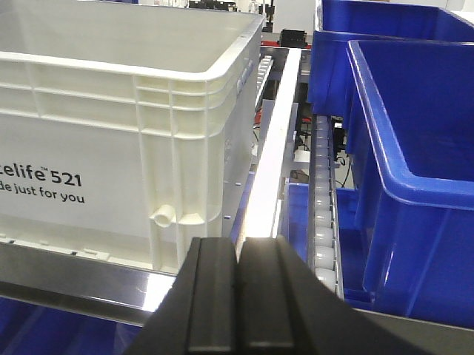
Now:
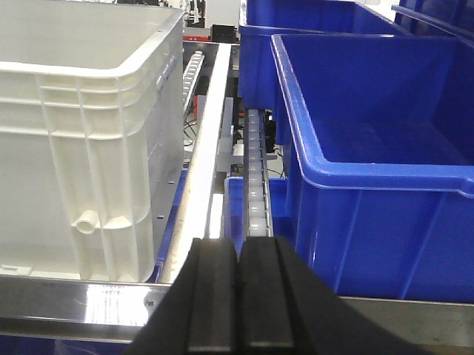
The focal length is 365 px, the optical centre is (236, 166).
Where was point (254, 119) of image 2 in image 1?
[322, 126]
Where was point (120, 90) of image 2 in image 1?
[207, 93]
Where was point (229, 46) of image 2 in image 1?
[299, 51]
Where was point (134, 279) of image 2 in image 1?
hidden
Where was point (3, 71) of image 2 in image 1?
[105, 71]
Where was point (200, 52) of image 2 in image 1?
[269, 57]
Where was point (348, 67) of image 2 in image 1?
[430, 76]
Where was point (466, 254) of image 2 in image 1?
out of view
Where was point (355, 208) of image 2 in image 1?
[439, 228]
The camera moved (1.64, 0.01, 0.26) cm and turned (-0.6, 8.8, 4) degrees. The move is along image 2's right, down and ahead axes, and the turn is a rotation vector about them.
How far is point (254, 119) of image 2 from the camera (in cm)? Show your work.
Match in image 1: (322, 126)
Lens distortion: small
With the camera's turn undone = (322, 126) rotated by (0.6, -8.8, -4) degrees = (262, 119)
Shift in x = 262 - 254 = 8 px, too small to triangulate
Estimated depth ~ 74.6 cm
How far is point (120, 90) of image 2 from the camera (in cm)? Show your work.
Match in image 1: (207, 93)
Lens distortion: small
With the camera's turn undone = (207, 93) rotated by (0.6, -8.8, -4) degrees = (144, 91)
Shift in x = 144 - 120 = 24 px
Pixels from centre = 144 - 236 = -92 px
Depth = (focal length * move right - pixels from centre * move ahead) / shift = (365 * 1.64 - (-92) * 0.26) / 24 = (598.6 - (-23.92)) / 24 = 622.52 / 24 = 25.9 cm
